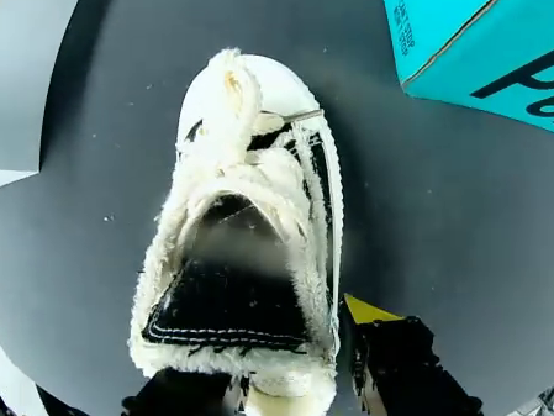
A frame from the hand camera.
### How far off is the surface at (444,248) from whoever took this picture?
6.7 inches

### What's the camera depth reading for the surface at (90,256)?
7.8 inches

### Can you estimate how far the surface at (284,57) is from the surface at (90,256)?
9.6 inches

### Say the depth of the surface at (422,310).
6.9 inches

